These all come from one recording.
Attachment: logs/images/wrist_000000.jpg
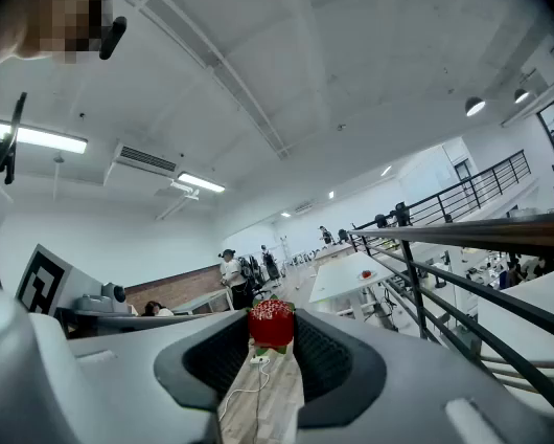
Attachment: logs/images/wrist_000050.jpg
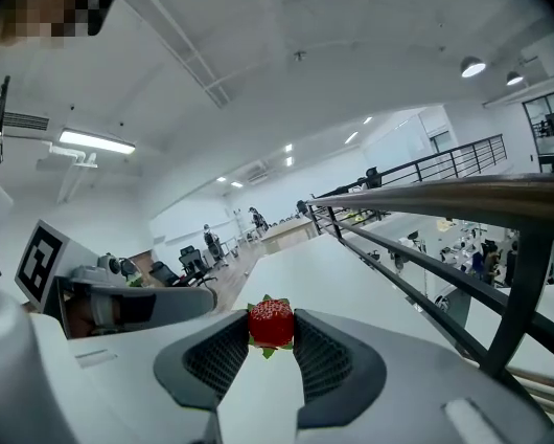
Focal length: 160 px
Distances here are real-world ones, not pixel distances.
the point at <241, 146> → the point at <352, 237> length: 8.9 feet
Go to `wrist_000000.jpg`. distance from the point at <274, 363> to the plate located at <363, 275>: 4.6 feet
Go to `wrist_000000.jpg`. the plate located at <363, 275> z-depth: 3.3 feet
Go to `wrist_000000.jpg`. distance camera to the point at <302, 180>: 13.0 feet
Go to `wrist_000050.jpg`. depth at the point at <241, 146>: 9.2 feet
